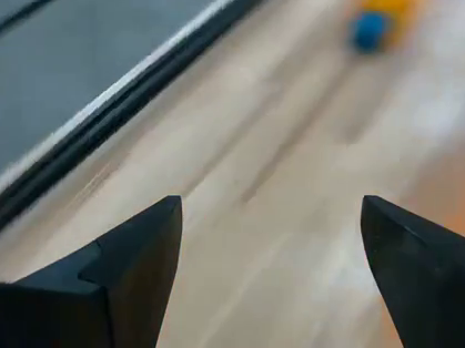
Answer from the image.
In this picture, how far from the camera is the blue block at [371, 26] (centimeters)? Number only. 37.0
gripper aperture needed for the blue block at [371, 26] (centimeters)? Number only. 3.2
